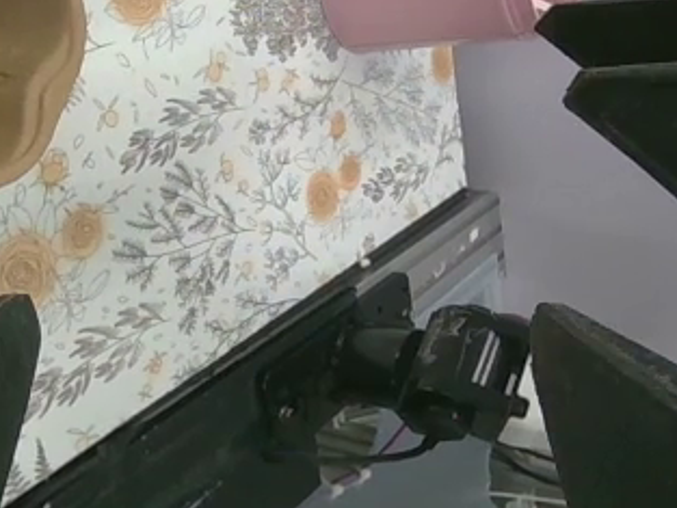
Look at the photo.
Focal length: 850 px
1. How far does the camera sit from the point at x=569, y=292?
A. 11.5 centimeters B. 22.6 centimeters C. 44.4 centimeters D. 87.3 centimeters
D.
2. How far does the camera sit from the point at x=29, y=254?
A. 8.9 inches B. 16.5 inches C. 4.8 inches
B.
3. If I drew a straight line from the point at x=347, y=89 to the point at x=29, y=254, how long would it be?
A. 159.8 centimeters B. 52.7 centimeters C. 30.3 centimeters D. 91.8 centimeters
C.
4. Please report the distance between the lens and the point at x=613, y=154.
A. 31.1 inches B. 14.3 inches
A.
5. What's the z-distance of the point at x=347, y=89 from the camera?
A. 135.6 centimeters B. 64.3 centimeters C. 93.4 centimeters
B.
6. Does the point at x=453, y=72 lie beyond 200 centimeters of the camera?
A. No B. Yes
A.
